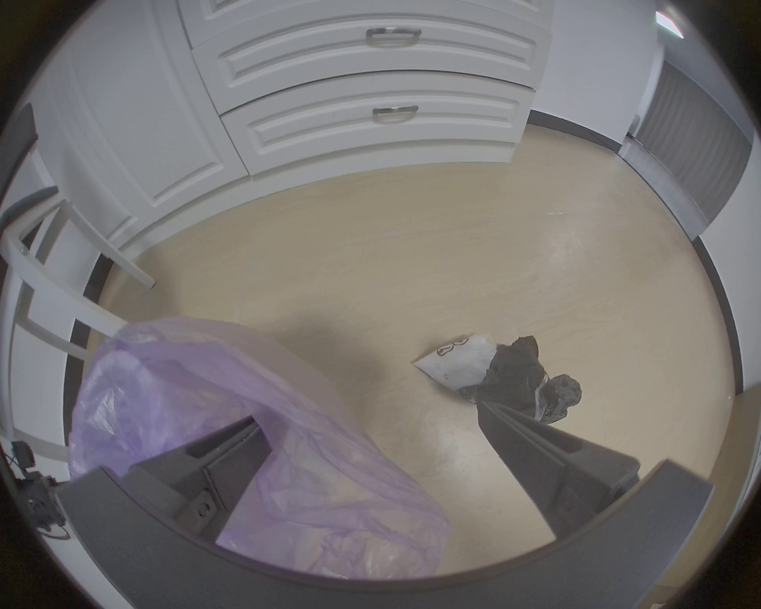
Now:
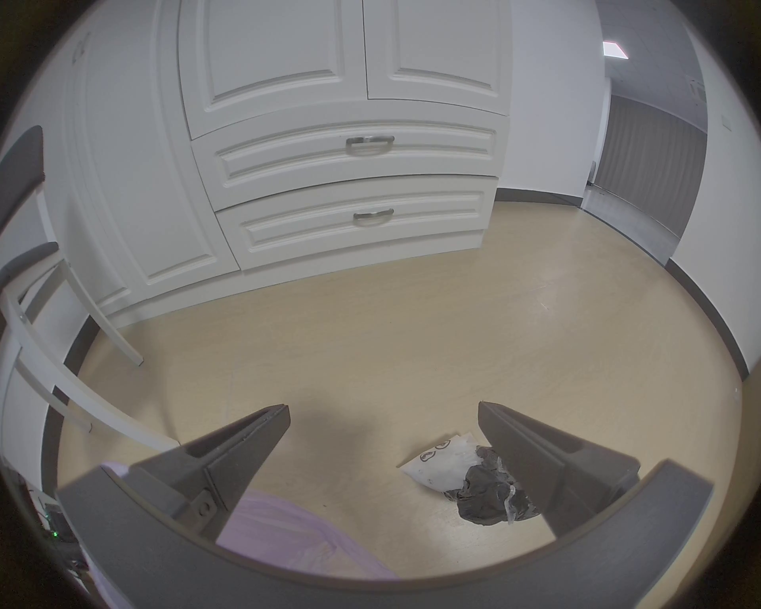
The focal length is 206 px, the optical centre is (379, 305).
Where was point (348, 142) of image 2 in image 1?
[369, 32]
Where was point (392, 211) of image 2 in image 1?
[416, 108]
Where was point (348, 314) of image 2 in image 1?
[365, 213]
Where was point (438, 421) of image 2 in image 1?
[456, 321]
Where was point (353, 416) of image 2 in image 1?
[369, 310]
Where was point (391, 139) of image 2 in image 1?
[418, 32]
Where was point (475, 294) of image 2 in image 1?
[500, 205]
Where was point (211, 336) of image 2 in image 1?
[222, 245]
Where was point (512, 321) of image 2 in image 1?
[537, 237]
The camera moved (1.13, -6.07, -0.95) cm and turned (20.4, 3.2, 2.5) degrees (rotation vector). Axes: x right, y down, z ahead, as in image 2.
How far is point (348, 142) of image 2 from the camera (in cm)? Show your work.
Same point in image 1: (369, 32)
Lens distortion: too large to triangulate
Depth by eye ≈ 37.8 cm
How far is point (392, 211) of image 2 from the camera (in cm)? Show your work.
Same point in image 1: (416, 108)
Lens distortion: too large to triangulate
Depth by eye ≈ 52.2 cm
